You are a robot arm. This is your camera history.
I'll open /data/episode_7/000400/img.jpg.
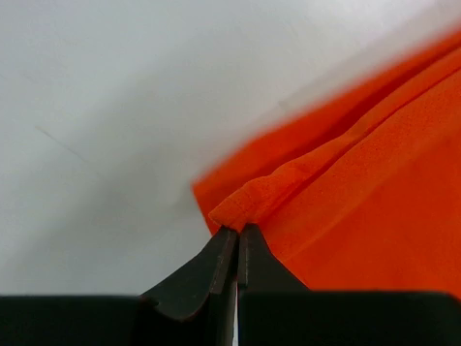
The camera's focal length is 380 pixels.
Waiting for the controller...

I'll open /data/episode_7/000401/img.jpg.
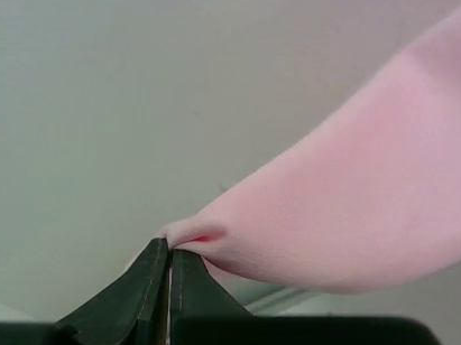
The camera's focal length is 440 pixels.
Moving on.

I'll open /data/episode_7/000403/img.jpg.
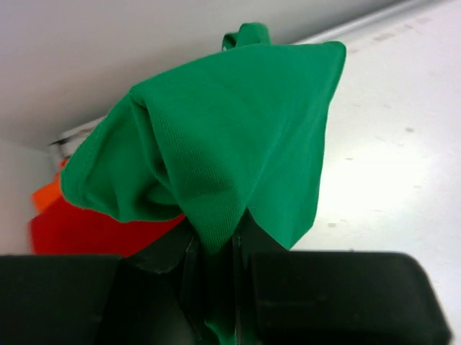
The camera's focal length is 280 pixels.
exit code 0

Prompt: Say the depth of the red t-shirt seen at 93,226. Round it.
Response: About 13in.

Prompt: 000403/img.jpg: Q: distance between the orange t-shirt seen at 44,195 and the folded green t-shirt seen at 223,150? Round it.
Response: Roughly 15in.

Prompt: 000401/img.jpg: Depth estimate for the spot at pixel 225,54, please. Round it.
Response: It's 16in away.

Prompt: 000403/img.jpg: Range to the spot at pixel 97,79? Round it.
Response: Estimated at 14in.

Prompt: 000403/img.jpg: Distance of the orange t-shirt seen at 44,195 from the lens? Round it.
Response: The orange t-shirt seen at 44,195 sits about 16in away.

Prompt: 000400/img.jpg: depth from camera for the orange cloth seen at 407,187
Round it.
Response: I'd say 7in.

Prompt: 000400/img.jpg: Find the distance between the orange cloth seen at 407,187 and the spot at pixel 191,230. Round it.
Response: About 5in, straight-line.

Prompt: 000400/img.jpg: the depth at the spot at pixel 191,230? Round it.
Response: The depth is 8in.

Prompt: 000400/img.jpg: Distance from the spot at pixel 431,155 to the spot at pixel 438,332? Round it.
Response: It comes to 7in.

